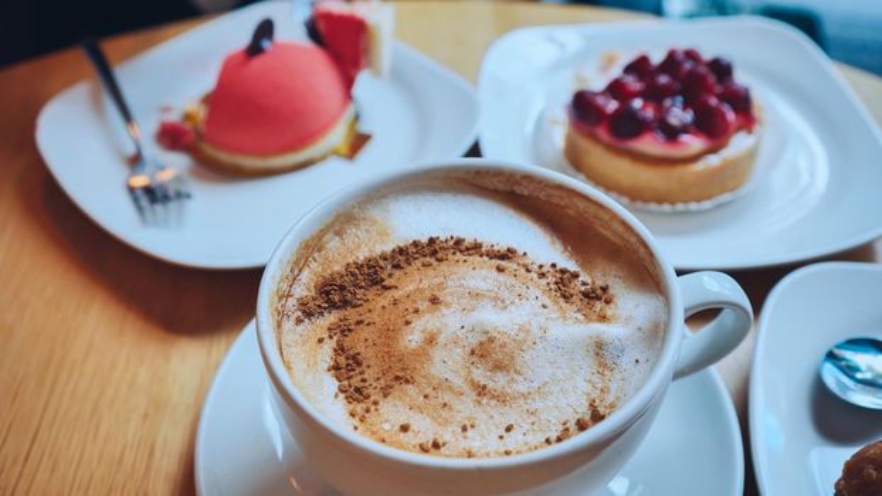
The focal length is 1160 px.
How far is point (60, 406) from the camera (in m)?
0.401
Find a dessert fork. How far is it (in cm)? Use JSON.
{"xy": [145, 172], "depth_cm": 49.5}
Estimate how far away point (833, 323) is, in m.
0.411
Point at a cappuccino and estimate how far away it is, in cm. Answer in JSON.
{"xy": [470, 315], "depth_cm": 35.7}
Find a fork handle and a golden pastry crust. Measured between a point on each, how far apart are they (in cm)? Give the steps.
Fork handle: at (112, 89), depth ≈ 52.1 cm
Golden pastry crust: at (661, 172), depth ≈ 50.2 cm
Gap in the image plane ≈ 24.5 cm
Depth gap = 52.1 − 50.2 = 1.9 cm
Straight-line distance = √(gap in the image plane² + depth gap²) = √(24.5² + 1.9²) = 24.6 cm
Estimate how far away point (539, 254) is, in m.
0.377
